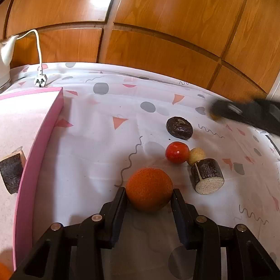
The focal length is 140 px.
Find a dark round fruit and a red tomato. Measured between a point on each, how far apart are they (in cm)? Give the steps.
Dark round fruit: at (179, 127), depth ≈ 20.4 cm
Red tomato: at (176, 152), depth ≈ 15.9 cm
Difference across the image ≈ 4.0 cm
Depth difference = 20.4 − 15.9 = 4.5 cm
Distance = √(difference across the image² + depth difference²) = √(4.0² + 4.5²) = 6.0 cm
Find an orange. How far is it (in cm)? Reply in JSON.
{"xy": [148, 190], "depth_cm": 10.3}
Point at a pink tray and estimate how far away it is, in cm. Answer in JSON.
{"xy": [41, 137], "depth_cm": 10.6}
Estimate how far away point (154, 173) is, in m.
0.112
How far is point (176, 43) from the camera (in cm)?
31.1
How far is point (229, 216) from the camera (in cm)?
13.3
